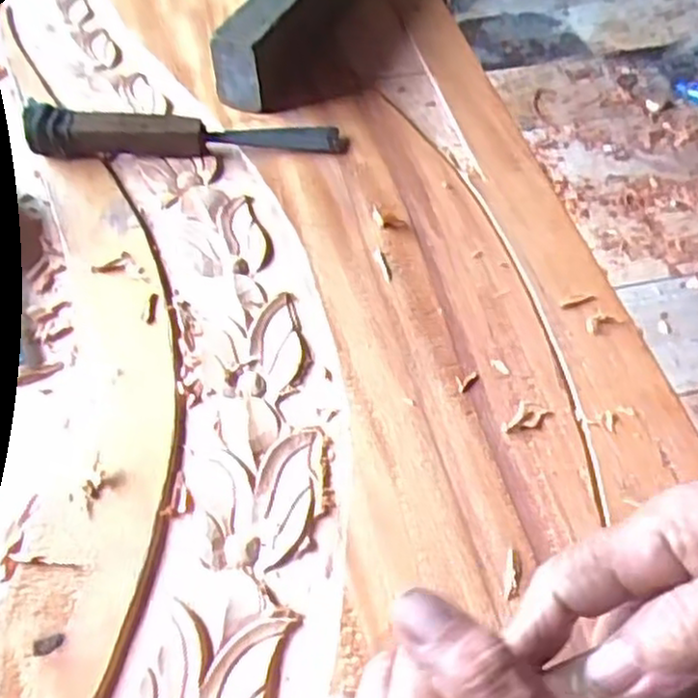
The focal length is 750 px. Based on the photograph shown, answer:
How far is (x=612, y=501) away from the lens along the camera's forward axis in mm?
369

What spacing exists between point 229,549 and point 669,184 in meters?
1.90

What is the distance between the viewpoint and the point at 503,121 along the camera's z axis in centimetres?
55.5

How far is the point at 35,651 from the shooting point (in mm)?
329

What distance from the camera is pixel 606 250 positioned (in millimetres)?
1779

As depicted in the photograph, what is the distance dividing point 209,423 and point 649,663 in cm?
24.9

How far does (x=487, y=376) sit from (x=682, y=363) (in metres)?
1.35

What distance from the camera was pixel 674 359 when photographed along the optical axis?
5.270 feet

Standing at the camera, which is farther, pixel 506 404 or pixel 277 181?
pixel 277 181

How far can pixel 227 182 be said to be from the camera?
1.733 feet

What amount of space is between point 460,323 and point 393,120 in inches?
8.06

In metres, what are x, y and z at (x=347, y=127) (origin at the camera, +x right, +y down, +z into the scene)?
(-0.001, -0.164, 0.557)

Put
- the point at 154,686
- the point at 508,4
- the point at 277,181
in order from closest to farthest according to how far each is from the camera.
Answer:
the point at 154,686
the point at 277,181
the point at 508,4

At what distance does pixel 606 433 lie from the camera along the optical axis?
393mm

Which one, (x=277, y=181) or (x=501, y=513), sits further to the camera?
(x=277, y=181)

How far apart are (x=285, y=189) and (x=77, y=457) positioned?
9.10 inches

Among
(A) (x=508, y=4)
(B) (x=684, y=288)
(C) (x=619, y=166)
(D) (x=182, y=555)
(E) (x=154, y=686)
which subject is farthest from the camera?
(A) (x=508, y=4)

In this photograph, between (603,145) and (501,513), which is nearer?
(501,513)

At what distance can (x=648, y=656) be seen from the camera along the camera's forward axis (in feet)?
0.76

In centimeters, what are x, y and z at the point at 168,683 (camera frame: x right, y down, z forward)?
(-7.7, 14.3, 32.0)

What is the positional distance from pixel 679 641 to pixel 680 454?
17.7 centimetres

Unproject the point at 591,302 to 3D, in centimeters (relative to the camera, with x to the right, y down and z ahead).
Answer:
(14.5, -2.8, 44.7)

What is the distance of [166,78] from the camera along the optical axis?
60.1 cm
